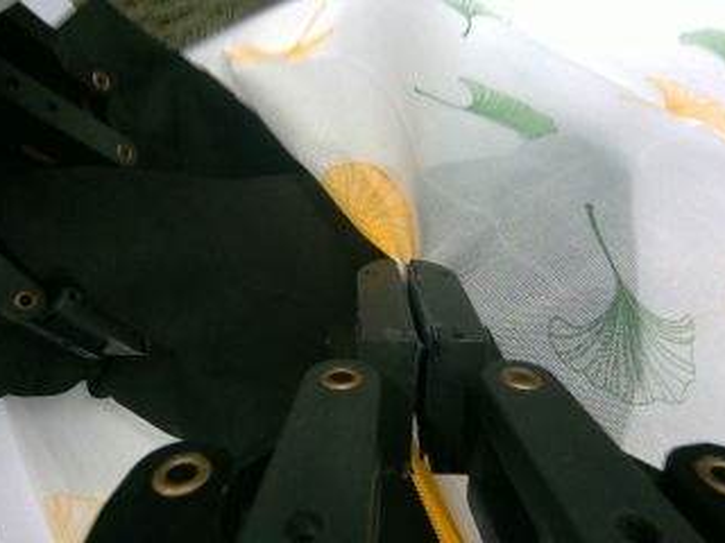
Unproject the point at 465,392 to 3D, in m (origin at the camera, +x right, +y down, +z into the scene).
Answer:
(0.017, 0.020, 0.080)

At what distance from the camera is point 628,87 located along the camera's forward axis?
0.880 feet

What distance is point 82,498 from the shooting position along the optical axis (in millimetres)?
189

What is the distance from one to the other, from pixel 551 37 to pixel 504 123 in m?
0.067

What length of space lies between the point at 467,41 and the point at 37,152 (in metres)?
0.215

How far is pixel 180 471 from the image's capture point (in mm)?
59

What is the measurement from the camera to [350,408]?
0.066 meters

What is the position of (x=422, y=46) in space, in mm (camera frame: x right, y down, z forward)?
(33, -122, 266)

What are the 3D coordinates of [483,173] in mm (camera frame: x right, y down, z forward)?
(60, -49, 243)

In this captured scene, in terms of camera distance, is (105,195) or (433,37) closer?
(105,195)

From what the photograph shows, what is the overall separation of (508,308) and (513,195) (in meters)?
0.058

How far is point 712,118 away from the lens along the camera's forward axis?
264mm

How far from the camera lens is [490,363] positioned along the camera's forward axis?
0.077m

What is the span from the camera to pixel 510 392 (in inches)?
2.72

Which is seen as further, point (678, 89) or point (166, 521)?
point (678, 89)

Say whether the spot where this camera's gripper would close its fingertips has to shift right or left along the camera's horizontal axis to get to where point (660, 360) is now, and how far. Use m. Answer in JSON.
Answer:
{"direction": "right", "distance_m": 0.120}

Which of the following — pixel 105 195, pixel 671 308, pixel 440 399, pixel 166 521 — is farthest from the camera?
pixel 671 308

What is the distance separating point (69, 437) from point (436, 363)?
7.30 inches

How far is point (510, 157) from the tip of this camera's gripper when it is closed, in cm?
16.5

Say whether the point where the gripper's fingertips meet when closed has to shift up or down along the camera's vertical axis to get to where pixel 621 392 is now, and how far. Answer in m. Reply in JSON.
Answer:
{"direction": "down", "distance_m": 0.044}

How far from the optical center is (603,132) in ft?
0.839

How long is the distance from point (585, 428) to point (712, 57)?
0.311 metres

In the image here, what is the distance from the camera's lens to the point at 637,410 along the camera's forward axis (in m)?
0.202

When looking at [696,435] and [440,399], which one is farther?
[696,435]

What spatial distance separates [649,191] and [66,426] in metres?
0.287

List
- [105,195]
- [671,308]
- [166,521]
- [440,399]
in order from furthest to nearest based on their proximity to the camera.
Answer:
[671,308] → [105,195] → [440,399] → [166,521]

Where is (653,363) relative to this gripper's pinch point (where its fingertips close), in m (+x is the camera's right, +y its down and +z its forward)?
(0.117, 0.033, 0.099)
